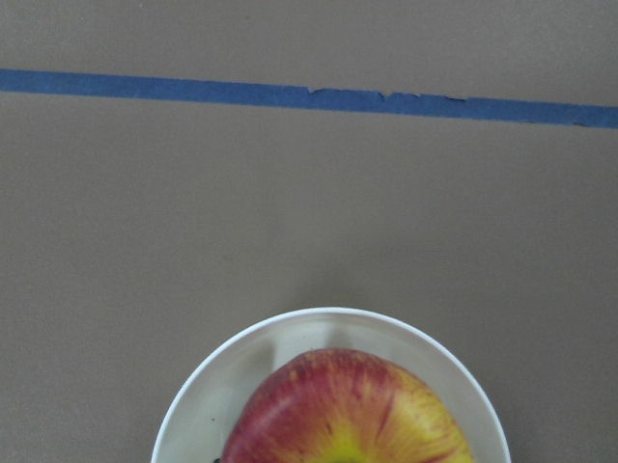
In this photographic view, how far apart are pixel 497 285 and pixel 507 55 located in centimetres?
10.1

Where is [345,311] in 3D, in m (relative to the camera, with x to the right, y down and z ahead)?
(0.012, 0.026, 0.149)

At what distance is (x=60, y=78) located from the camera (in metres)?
0.194

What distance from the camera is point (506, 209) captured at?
194 millimetres

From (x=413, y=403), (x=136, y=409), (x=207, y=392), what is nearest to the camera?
(x=413, y=403)

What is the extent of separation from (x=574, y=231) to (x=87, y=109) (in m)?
0.217

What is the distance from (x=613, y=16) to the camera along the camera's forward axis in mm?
196

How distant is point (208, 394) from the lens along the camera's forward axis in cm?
16.8

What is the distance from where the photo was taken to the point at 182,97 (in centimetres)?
19.4

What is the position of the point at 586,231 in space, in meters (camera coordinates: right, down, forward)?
(0.120, -0.001, 0.194)

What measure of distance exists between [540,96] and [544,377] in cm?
12.2

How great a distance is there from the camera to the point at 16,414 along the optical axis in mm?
191

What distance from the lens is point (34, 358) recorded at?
191mm

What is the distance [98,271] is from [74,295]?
15 millimetres

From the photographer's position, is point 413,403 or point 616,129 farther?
point 616,129

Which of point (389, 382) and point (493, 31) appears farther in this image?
point (493, 31)

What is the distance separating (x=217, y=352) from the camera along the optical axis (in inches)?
5.80

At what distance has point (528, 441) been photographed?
191 millimetres

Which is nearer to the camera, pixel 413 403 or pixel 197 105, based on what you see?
pixel 413 403

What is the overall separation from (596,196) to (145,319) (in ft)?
0.664

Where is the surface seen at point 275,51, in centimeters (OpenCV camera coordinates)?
(-1.4, -7.9, 19.5)

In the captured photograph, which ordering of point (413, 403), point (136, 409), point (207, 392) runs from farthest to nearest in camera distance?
point (136, 409) > point (207, 392) > point (413, 403)

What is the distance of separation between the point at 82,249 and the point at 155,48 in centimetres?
9.2
